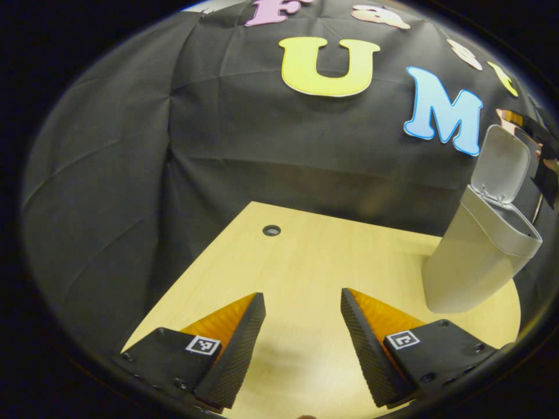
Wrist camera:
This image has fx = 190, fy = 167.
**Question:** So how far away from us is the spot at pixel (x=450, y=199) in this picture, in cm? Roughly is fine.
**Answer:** ~41 cm

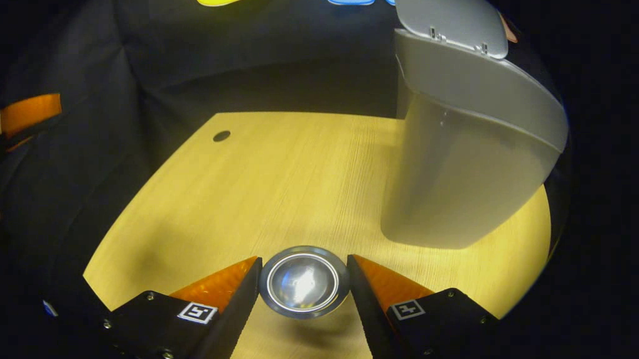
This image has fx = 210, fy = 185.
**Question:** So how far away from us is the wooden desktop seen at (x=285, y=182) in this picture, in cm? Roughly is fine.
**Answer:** ~34 cm

